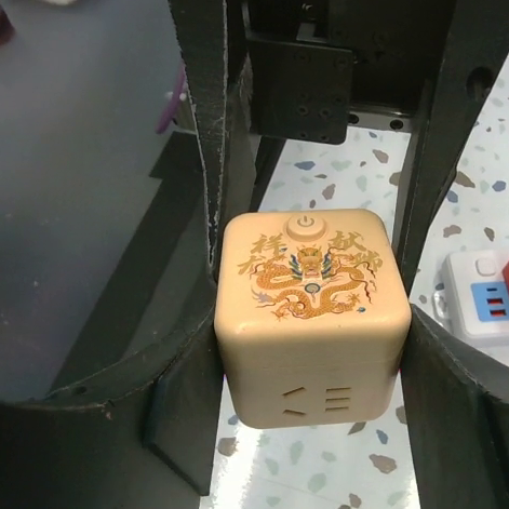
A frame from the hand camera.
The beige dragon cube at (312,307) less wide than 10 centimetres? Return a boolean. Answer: true
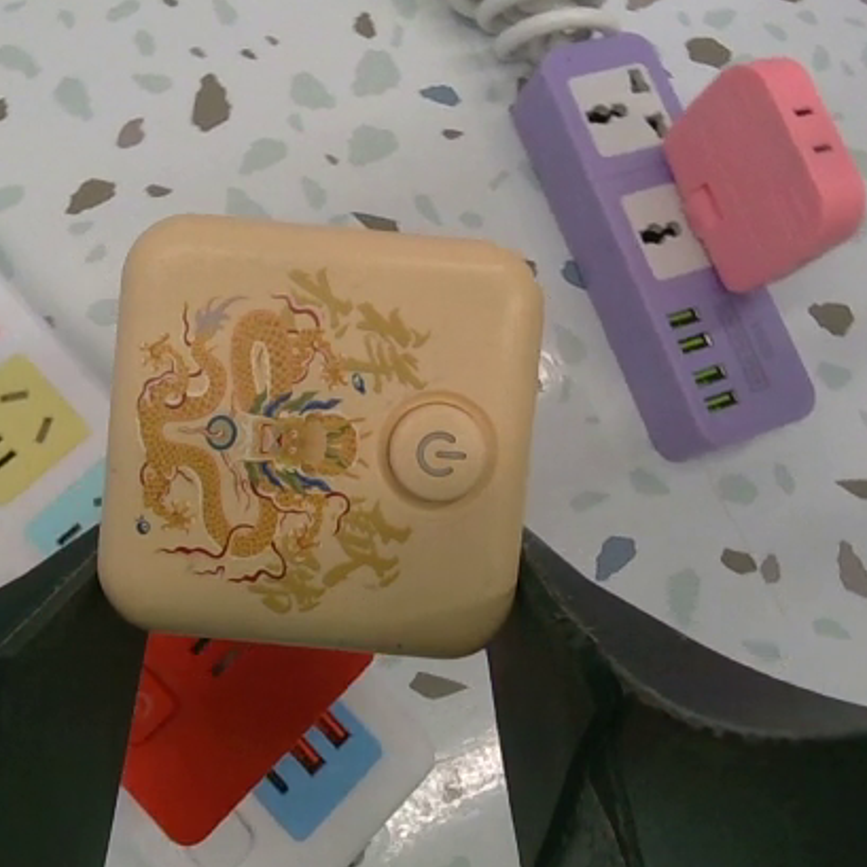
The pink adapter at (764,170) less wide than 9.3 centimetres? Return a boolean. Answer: true
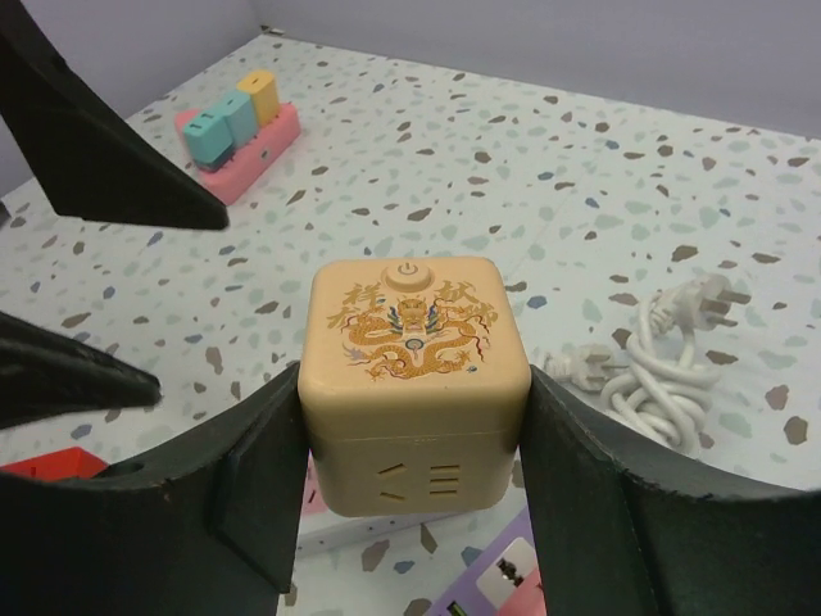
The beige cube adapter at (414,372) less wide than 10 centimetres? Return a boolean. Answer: true
